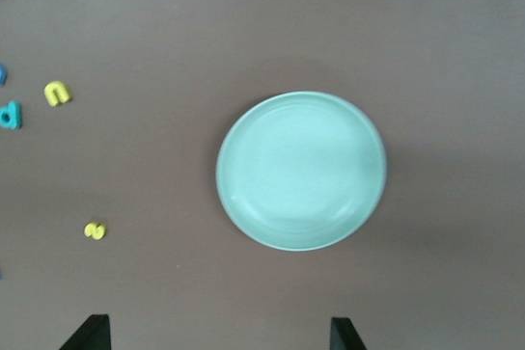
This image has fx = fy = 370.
Q1. The blue plate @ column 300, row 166 — how far ahead of the fingertips along the approach axis (centimeters)?
A1. 30.5

Q2. Is the gripper lined up with the blue plate to within 5 cm? Write 1 for yes and 0 for no.
A2. 0

